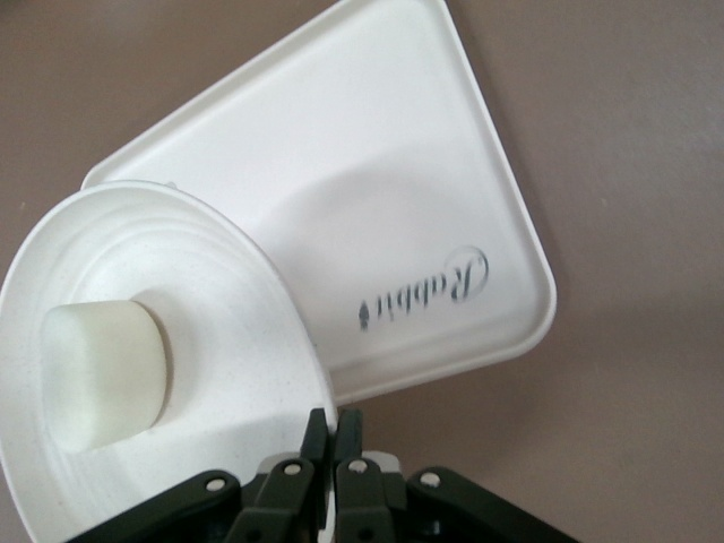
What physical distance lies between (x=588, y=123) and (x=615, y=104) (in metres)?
0.01

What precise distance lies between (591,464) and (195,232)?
236mm

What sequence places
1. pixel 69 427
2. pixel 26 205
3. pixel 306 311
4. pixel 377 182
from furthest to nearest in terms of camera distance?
pixel 26 205 > pixel 306 311 > pixel 377 182 > pixel 69 427

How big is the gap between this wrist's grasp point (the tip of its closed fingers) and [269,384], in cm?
3.7

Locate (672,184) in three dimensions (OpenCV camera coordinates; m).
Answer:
(0.150, -0.043, 0.212)

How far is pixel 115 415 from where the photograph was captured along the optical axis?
180 millimetres

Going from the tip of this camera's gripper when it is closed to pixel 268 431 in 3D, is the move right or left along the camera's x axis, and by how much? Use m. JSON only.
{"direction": "left", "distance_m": 0.030}

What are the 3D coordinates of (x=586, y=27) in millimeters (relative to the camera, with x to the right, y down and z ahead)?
(112, -124, 218)

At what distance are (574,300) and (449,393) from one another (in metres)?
0.09

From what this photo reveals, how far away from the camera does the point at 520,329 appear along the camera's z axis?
0.24 m

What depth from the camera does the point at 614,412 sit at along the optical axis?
9.07 inches

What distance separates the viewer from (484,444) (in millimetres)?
256

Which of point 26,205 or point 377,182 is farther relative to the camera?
point 26,205

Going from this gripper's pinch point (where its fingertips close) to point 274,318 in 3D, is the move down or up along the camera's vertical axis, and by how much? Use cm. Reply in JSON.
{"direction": "up", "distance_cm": 4.2}

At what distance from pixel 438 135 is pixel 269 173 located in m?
0.11

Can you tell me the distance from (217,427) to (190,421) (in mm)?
16

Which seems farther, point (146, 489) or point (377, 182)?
point (377, 182)

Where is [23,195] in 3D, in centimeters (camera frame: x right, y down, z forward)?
(-29.3, -6.7, 37.2)

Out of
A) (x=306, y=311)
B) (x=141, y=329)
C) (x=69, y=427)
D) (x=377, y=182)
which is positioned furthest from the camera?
(x=306, y=311)

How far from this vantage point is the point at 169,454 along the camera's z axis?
8.15 inches

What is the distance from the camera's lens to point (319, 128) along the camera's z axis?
26.7 cm

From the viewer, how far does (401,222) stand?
0.841 ft

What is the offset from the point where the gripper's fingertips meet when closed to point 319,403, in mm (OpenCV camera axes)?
(-7, -9, 6)

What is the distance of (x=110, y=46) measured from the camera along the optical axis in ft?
1.06

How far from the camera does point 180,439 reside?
0.20 metres

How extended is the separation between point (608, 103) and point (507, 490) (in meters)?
0.22

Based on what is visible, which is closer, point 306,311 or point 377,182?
point 377,182
